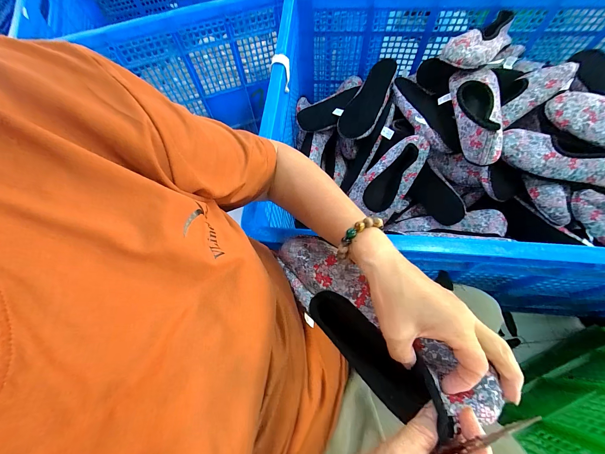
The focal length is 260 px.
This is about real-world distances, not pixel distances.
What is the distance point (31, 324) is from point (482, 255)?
44.5cm

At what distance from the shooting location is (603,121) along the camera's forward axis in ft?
1.635

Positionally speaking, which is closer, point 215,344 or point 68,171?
point 68,171

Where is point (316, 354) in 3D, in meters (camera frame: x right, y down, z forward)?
(0.018, 0.161, 0.328)

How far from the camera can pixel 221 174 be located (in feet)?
0.801

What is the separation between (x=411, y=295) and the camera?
0.703 ft

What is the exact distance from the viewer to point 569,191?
1.749ft

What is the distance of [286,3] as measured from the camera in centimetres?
67.2

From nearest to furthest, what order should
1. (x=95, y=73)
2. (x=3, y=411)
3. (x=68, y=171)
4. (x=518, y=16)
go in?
(x=3, y=411), (x=68, y=171), (x=95, y=73), (x=518, y=16)

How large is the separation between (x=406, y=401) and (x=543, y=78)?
71.2 centimetres

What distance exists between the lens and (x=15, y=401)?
118 mm

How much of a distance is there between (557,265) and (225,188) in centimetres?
47.3

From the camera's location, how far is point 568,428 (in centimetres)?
42.8

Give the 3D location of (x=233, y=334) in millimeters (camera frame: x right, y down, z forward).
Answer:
(-55, 85, 207)

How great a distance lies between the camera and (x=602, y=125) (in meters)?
0.498

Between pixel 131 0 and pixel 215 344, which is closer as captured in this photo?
pixel 215 344

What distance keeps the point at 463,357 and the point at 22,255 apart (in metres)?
0.290

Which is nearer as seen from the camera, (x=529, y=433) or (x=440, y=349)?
(x=440, y=349)

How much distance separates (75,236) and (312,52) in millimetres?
818

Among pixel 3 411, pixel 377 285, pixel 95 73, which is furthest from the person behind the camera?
pixel 377 285

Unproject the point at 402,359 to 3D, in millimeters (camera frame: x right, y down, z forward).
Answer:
(88, 117, 229)

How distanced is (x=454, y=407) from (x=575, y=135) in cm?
61.1

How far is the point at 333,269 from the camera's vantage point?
11.85 inches
